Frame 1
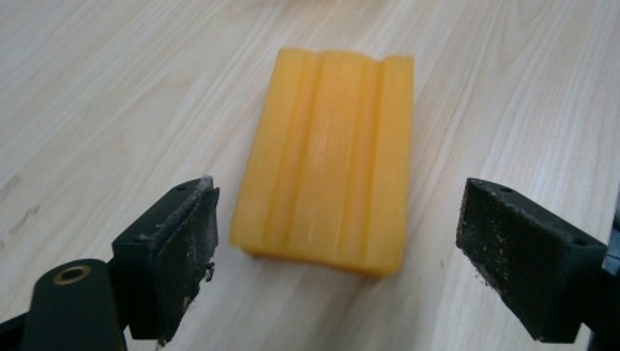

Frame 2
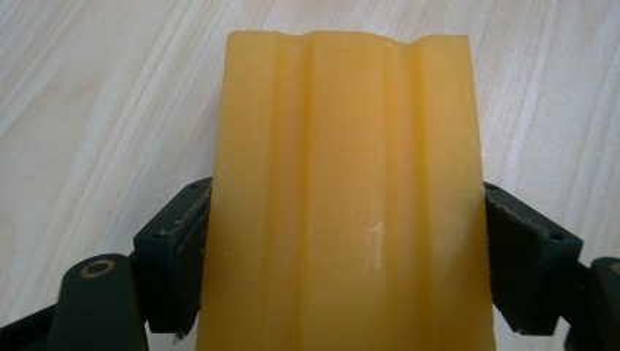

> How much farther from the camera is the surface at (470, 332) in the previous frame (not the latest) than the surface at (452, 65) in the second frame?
0.044 m
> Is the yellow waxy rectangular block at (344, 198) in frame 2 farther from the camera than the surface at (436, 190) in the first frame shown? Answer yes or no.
no
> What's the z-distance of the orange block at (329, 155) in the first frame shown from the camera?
about 0.139 m
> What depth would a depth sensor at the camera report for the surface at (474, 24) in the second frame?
about 0.125 m
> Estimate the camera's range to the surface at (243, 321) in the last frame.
about 0.068 m
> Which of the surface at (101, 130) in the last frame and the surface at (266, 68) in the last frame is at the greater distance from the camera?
the surface at (101, 130) in the last frame
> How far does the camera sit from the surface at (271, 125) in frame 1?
about 0.148 m
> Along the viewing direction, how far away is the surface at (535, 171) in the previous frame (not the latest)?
about 0.162 m
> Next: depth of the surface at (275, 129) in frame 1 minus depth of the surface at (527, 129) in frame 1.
about -0.025 m
